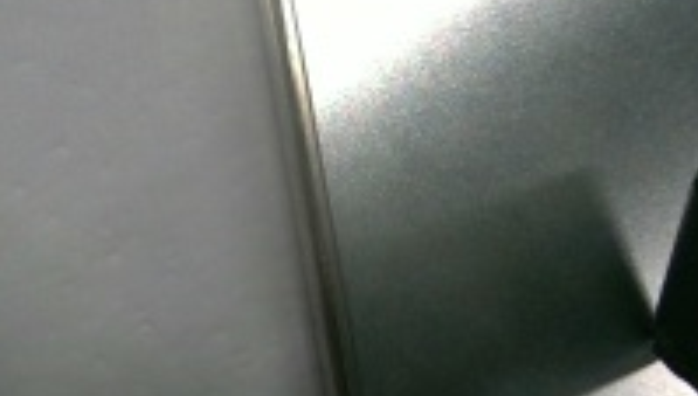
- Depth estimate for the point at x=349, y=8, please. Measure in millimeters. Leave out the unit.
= 99
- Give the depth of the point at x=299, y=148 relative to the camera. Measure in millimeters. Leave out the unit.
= 96
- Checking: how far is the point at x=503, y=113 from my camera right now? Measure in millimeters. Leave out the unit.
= 102
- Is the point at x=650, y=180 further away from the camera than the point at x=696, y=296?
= Yes
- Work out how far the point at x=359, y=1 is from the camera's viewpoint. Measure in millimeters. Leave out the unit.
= 99
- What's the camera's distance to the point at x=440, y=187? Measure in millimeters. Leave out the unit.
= 99
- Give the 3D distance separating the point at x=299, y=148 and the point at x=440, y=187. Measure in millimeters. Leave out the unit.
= 18
